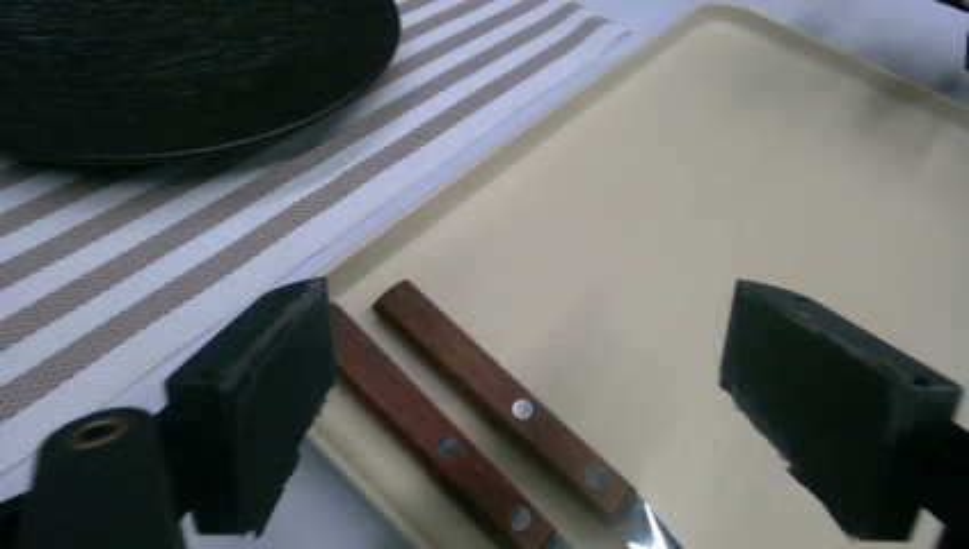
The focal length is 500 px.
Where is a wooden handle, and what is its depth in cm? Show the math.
Pixel: (401, 305)
Endpoints: (386, 291), (624, 508)
Size in pixels = sqrt((624 - 386)**2 + (508 - 291)**2) = 322 px
True size ~ 9.7 cm
Depth = focal length * true size / size in pixels = 500 * 9.7 / 322 = 15.1 cm
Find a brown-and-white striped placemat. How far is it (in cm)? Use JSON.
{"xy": [142, 250], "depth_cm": 18.0}
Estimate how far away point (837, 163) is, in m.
0.27
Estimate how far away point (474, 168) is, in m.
0.21
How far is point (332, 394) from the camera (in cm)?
15.6
